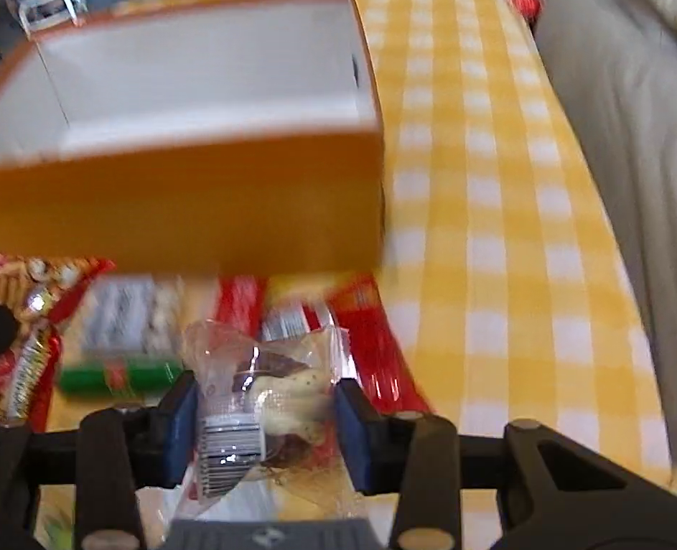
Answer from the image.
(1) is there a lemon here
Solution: No
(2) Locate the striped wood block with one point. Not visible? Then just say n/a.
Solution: n/a
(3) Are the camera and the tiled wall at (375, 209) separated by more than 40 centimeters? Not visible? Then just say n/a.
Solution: n/a
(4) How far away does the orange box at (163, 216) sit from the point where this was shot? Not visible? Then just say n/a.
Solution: Depth: 30.3 centimeters.
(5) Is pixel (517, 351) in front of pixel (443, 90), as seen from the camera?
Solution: Yes
